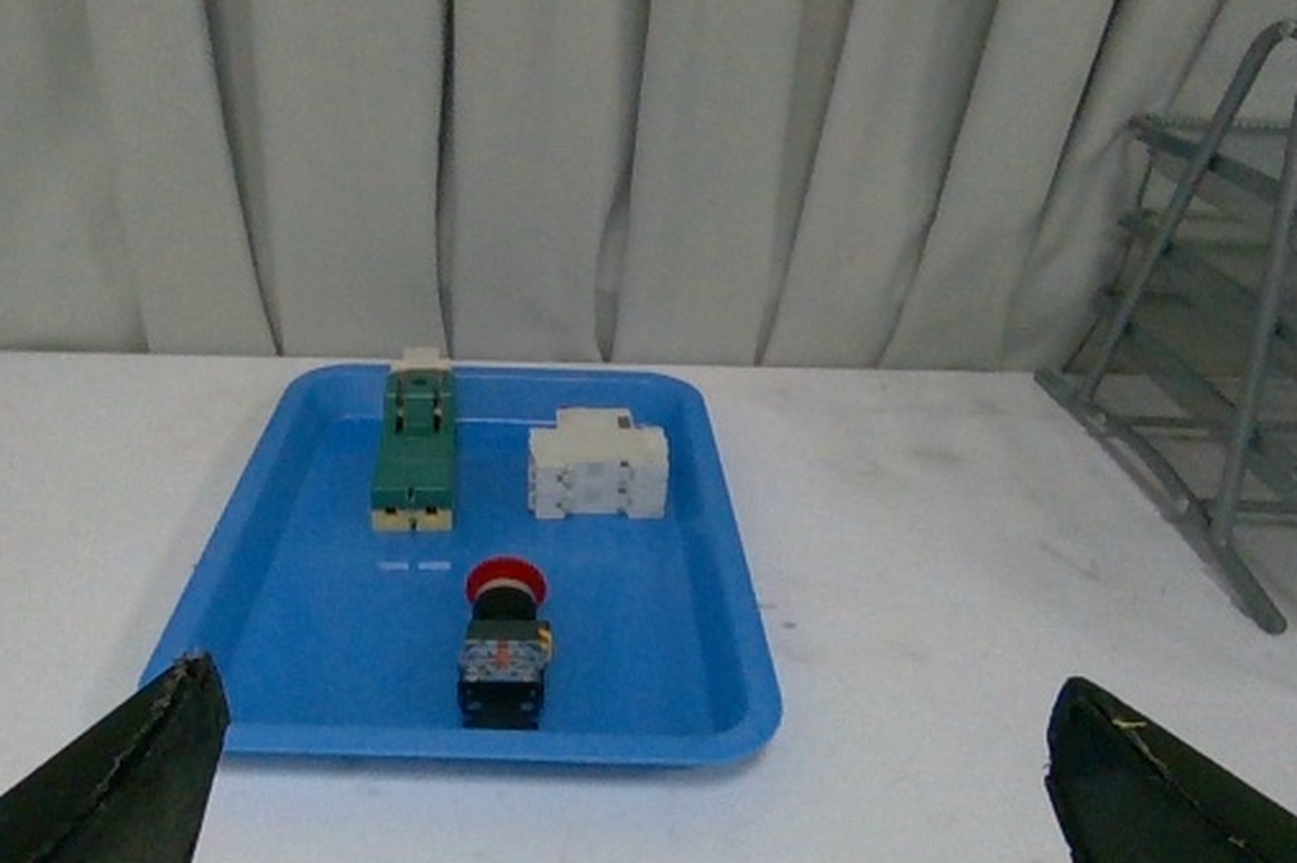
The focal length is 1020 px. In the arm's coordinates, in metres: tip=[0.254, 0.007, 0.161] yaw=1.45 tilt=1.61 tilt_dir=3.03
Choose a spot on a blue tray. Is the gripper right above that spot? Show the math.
Blue tray: at (333, 619)
Going straight down, the gripper lands: below the image
Gap right in the image ≈ -0.100 m
Gap up in the image ≈ 0.326 m
Image right, in the arm's axes = (cos(yaw), sin(yaw)) = (cos(1.45), sin(1.45)) = (0.121, 0.993)
Image up, in the arm's axes = (-sin(yaw), cos(yaw)) = (-0.993, 0.121)
Move = gap right × image right + gap up × image up = -0.100 × (0.121, 0.993) + 0.326 × (-0.993, 0.121) = (-0.336, -0.060) m
New position = tip + move = (0.254, 0.007) + (-0.336, -0.060) = (-0.082, -0.053) m
Length of the move = √((-0.336)² + (-0.060)²) = 0.341 m
Lined up (within 0.02 m)? 0.341 ≥ 0.02, so no
